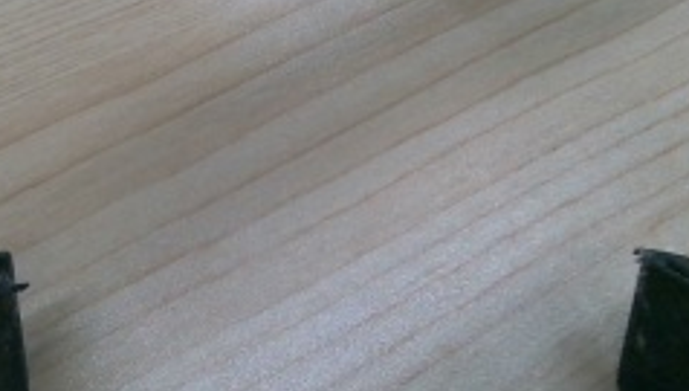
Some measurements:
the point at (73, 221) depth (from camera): 0.103 m
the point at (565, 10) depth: 0.141 m
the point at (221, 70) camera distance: 0.124 m
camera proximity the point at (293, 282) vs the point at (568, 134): the point at (293, 282)
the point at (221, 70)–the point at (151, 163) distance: 0.025 m
